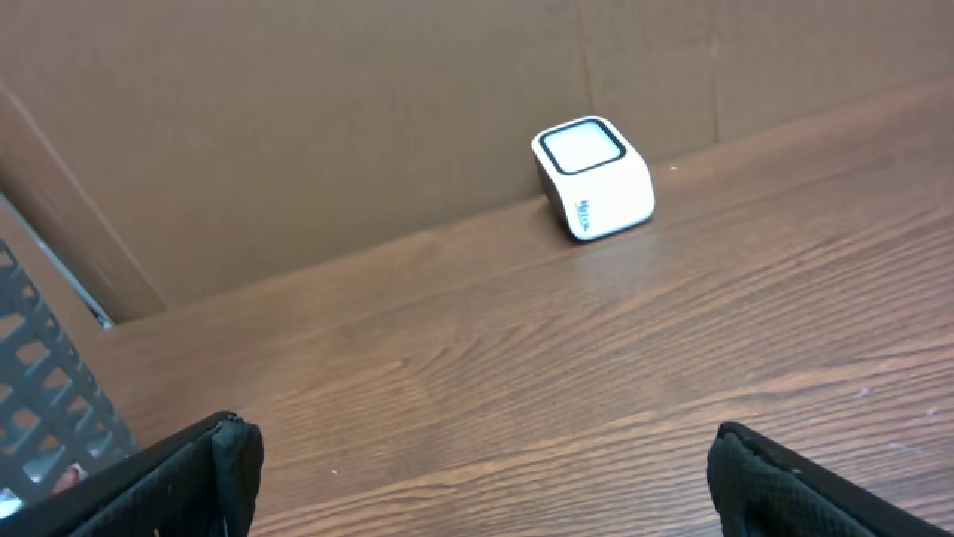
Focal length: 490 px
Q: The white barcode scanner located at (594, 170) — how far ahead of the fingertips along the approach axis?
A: 39.5 centimeters
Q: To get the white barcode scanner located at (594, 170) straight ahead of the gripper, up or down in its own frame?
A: down
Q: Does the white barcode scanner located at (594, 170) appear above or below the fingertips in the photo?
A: above
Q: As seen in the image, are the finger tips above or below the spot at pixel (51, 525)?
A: above
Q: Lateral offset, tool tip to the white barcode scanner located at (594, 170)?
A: 11.1 centimeters right
